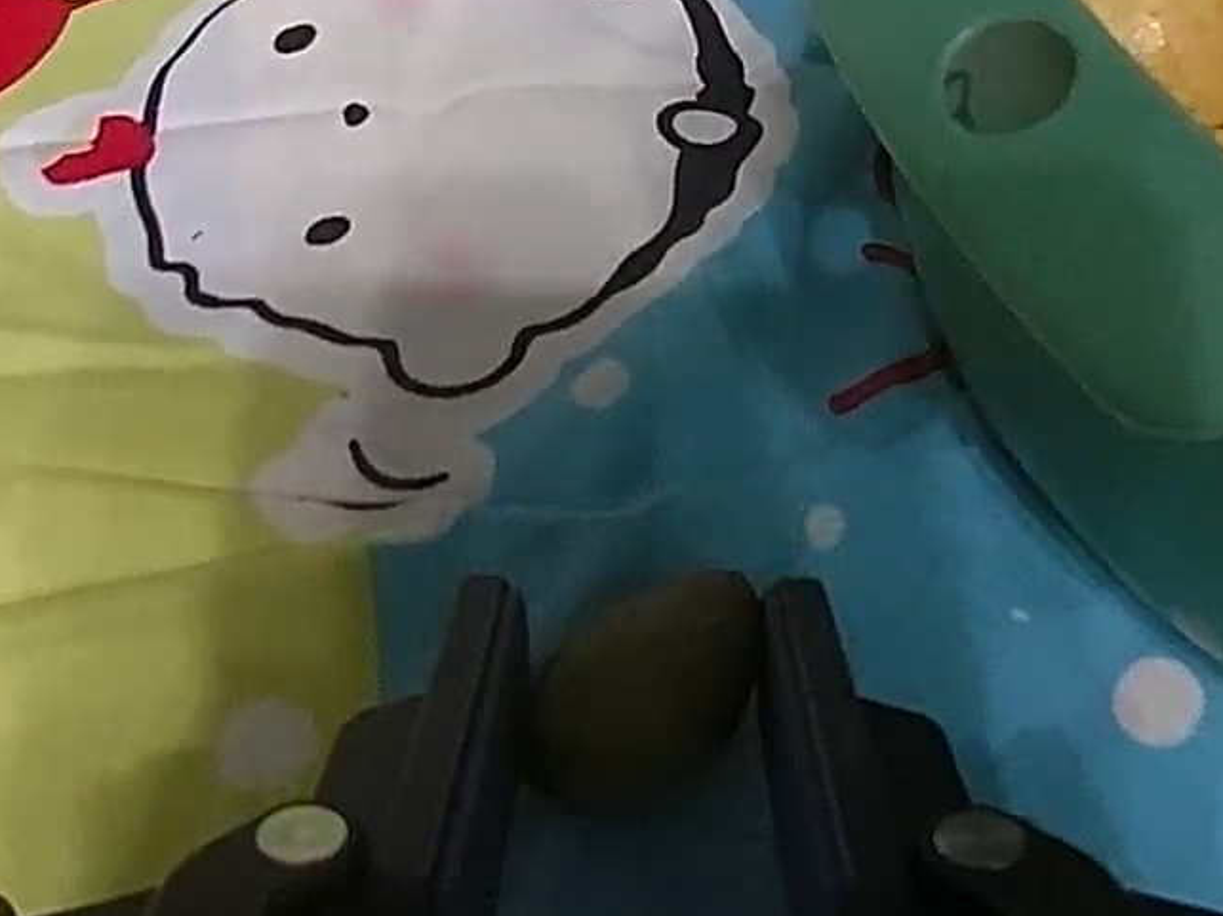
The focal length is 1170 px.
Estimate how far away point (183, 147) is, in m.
0.166
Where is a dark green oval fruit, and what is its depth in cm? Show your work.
Pixel: (648, 694)
Edge pixels: (610, 603), (680, 780)
Apparent span = sqrt((680 - 610)^2 + (780 - 603)^2) = 190 px
Actual span: about 1.9 cm
Depth = focal length * actual span / apparent span = 1170 * 1.9 / 190 = 11.7 cm
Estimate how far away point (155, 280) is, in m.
0.151
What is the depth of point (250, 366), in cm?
14.5
